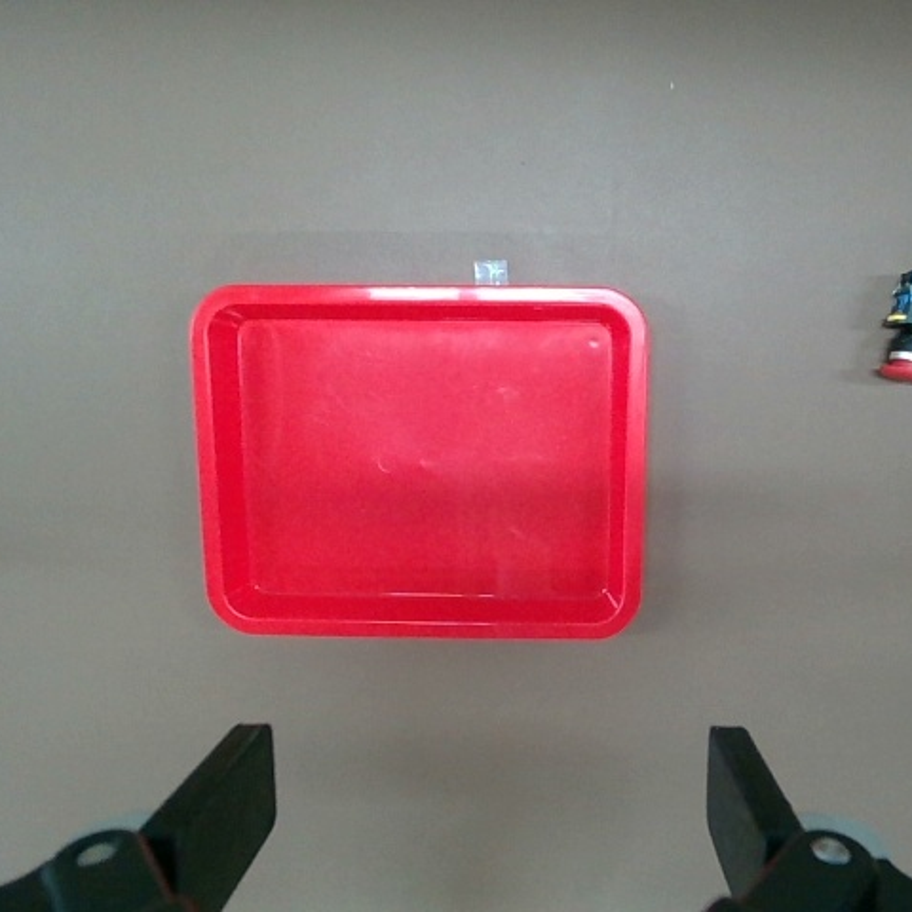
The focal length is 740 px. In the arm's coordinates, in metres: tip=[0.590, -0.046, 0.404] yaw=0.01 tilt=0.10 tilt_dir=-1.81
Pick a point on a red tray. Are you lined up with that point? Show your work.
Red tray: at (422, 455)
Spot straight below the gripper: (539, 449)
Gap right in the image ≈ -0.090 m
Gap up in the image ≈ -0.003 m
Image right, in the arm's axes = (cos(yaw), sin(yaw)) = (cos(0.01), sin(0.01)) = (1.000, 0.010)
Image up, in the arm's axes = (-sin(yaw), cos(yaw)) = (-0.010, 1.000)
Move = gap right × image right + gap up × image up = -0.090 × (1.000, 0.010) + (-0.003) × (-0.010, 1.000) = (-0.090, -0.004) m
Goal = tip + move = (0.590, -0.046) + (-0.090, -0.004) = (0.500, -0.050) m
Distance to move = √((-0.090)² + (-0.004)²) = 0.090 m
Lined up (within 0.02 m)? 0.090 ≥ 0.02, so no
